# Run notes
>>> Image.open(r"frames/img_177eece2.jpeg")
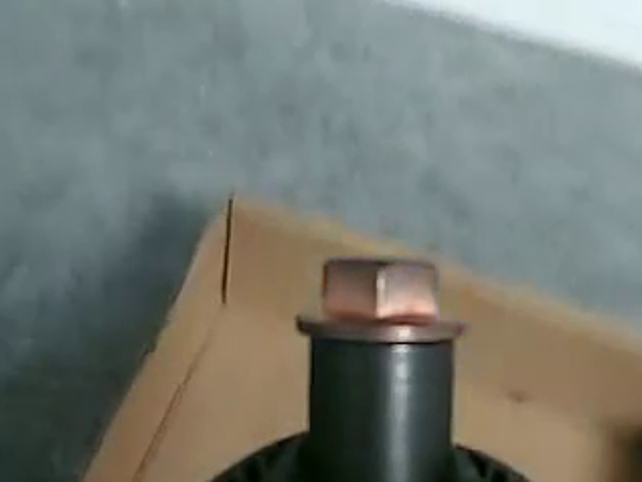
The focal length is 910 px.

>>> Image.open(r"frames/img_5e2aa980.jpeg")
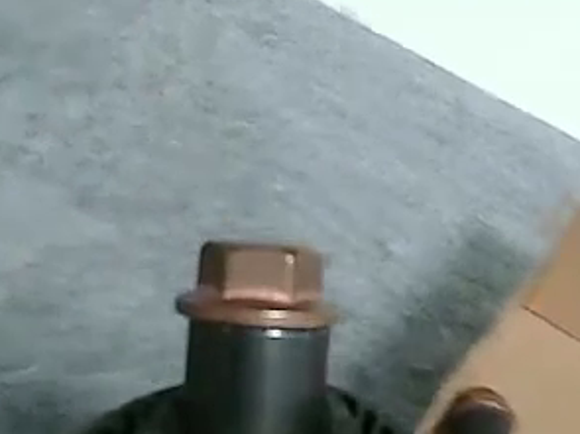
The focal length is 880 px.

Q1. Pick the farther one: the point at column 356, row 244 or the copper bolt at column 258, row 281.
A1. The point at column 356, row 244.

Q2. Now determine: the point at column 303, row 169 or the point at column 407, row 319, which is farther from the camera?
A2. The point at column 303, row 169 is farther.

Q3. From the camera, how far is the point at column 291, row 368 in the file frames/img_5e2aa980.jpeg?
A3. I'd estimate 0.114 m.

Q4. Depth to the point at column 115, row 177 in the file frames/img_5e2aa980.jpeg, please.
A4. Maybe 0.308 m.

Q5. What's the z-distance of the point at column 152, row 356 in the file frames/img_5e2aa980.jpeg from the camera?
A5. Its depth is about 0.254 m.

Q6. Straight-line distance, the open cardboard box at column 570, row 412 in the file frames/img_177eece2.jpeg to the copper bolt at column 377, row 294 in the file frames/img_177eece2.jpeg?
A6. Straight line: 0.177 m.

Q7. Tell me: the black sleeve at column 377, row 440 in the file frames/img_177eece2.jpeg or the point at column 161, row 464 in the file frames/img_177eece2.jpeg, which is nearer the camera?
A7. Going with the black sleeve at column 377, row 440 in the file frames/img_177eece2.jpeg.

